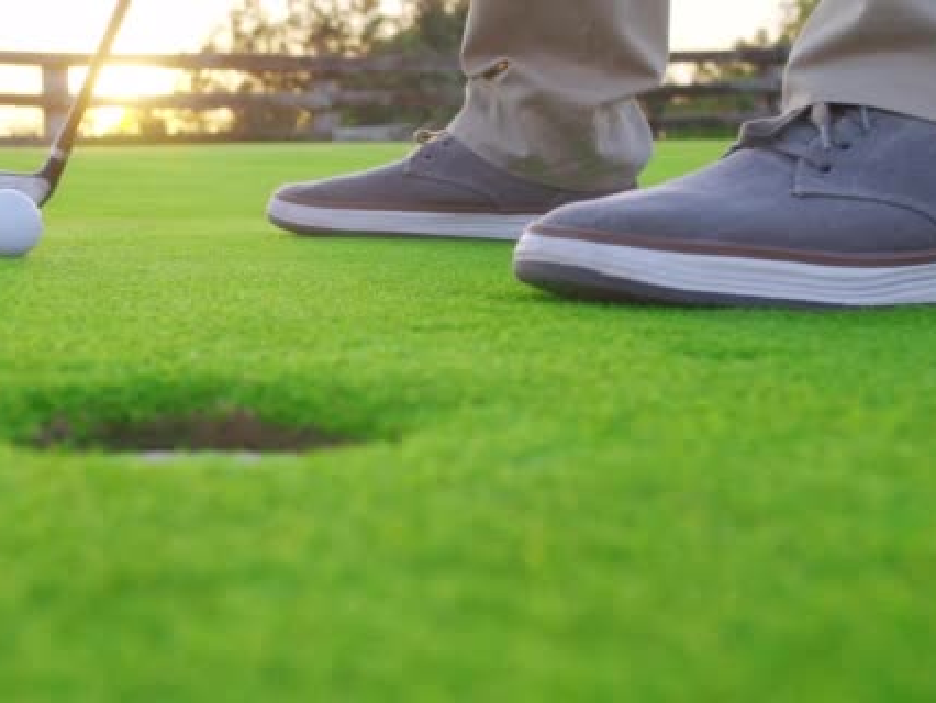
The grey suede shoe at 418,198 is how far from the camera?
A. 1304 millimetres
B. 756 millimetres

A

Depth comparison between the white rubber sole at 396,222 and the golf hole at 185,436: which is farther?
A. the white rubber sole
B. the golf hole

A

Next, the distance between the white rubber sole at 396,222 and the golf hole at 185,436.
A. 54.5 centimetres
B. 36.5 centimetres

A

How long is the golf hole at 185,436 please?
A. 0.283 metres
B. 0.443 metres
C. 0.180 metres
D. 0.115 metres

D

